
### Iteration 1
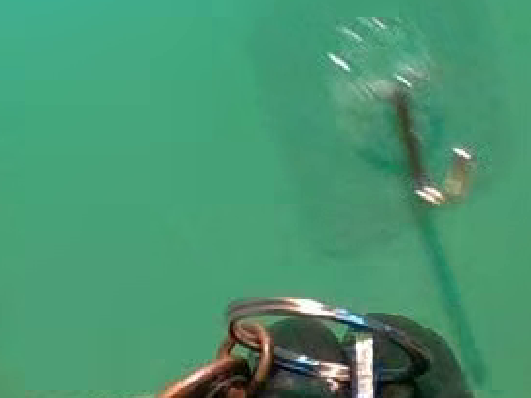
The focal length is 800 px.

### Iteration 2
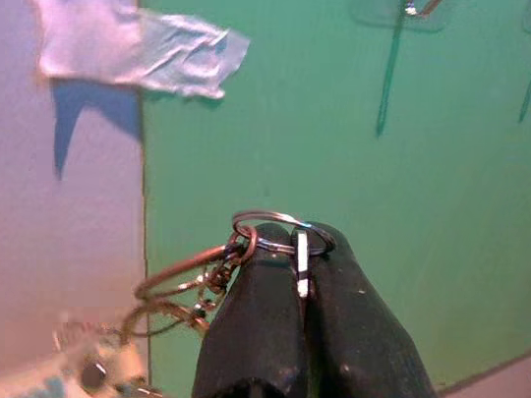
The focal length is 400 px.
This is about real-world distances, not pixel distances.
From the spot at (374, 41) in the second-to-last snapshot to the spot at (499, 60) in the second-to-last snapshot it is 1.4 in.
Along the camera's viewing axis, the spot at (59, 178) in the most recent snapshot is 5.6 in out.
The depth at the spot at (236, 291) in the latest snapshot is 2.8 in.
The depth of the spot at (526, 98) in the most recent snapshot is 9.0 in.
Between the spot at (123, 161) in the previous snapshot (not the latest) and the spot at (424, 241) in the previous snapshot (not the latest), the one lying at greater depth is the spot at (424, 241) in the previous snapshot (not the latest).
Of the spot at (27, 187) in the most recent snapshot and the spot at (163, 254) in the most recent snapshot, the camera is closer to the spot at (27, 187) in the most recent snapshot.
